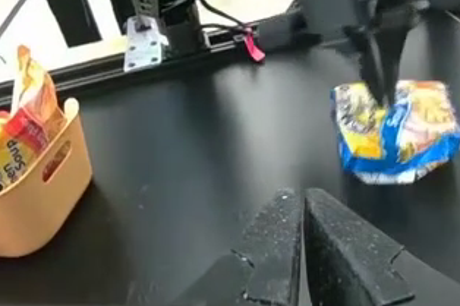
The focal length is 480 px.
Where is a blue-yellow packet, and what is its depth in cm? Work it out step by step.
Position in the image: (397, 141)
Opposite edges: (397, 91), (402, 182)
Size in pixels = sqrt((402 - 397)^2 + (182 - 91)^2) = 91 px
Actual size: about 7.7 cm
Depth = focal length * actual size / size in pixels = 480 * 7.7 / 91 = 40.6 cm
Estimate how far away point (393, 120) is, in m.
0.382
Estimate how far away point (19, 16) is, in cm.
341.5
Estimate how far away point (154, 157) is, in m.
0.480
